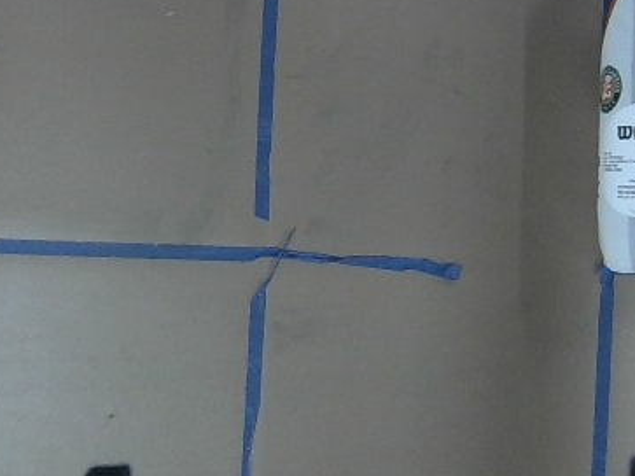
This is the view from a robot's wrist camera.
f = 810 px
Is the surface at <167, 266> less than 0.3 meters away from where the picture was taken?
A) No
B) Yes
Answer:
A
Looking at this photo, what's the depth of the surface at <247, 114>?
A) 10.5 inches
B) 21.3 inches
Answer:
B
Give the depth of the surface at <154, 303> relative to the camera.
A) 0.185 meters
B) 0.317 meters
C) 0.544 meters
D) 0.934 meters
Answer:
C
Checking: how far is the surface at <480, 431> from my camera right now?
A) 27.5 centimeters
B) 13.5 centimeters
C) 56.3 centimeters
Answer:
C
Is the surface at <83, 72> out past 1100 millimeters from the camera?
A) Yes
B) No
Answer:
B
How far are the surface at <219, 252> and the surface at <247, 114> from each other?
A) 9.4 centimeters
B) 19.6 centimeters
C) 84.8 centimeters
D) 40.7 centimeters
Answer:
A
